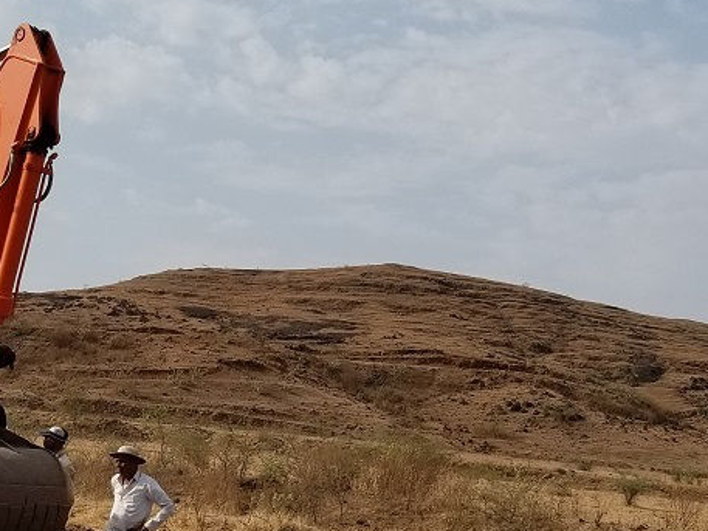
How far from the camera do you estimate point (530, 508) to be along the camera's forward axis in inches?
937

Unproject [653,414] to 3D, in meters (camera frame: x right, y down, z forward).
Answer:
(11.15, 5.56, 52.18)

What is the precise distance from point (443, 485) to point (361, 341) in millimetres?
31988

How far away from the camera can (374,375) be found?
50.9m

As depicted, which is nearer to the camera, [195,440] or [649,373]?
[195,440]

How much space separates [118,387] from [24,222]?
33387 mm

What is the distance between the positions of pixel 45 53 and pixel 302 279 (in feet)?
207

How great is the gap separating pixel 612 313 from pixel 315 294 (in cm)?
1856

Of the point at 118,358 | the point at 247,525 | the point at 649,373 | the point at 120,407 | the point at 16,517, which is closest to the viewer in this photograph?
the point at 16,517

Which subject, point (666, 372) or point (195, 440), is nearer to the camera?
point (195, 440)

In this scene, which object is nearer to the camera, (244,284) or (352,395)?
(352,395)

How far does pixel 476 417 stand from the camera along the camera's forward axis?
47.3 meters

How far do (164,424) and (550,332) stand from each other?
38.2 meters

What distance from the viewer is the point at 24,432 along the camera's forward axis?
96.7 feet

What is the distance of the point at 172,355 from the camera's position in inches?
1805

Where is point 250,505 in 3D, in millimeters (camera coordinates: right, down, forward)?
(-1717, 3970, 23006)

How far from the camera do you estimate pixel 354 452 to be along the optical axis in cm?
2523

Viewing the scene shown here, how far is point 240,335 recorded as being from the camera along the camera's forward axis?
2074 inches

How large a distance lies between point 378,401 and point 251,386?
5991 mm

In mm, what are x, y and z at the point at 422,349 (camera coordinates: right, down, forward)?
(2697, 3330, 55335)

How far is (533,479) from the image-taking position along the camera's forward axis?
102ft

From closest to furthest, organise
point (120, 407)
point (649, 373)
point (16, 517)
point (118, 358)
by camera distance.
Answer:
point (16, 517) < point (120, 407) < point (118, 358) < point (649, 373)

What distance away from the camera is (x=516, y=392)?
50.0 metres
